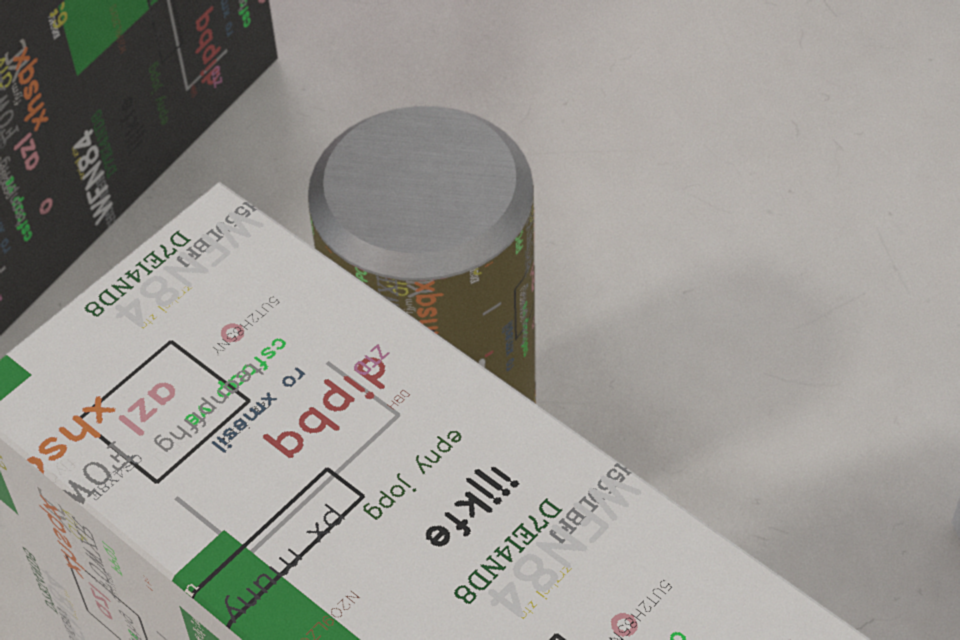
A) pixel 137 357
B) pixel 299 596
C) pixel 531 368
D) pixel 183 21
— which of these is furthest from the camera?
pixel 183 21

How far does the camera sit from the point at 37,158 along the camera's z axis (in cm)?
57.9

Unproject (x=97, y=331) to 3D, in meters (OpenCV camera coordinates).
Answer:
(-0.064, 0.002, 0.333)

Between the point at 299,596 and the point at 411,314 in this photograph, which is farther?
the point at 411,314

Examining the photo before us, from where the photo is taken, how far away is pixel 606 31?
676 millimetres

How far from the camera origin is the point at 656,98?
657mm

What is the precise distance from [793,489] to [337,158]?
0.180m

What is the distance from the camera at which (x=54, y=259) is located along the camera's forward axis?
0.610 meters

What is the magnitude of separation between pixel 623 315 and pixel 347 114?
0.122m

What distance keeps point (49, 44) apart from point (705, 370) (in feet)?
0.697

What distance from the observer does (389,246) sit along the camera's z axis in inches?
17.70

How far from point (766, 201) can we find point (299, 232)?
0.486 ft

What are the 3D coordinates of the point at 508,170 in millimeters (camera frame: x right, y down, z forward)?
(7, -35, 462)

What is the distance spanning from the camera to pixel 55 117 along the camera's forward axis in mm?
578

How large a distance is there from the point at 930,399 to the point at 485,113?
17.5 cm

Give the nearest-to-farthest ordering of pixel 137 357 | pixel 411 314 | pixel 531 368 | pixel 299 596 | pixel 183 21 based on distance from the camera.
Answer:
pixel 299 596 → pixel 137 357 → pixel 411 314 → pixel 531 368 → pixel 183 21

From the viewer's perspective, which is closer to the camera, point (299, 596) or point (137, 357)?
point (299, 596)

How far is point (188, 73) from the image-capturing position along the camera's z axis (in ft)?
2.060

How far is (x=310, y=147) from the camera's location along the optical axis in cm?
64.8

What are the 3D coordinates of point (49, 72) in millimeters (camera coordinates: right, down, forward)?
(-123, -71, 566)

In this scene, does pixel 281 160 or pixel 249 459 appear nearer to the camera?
pixel 249 459

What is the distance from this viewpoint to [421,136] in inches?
18.48

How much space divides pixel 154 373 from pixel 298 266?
32 millimetres
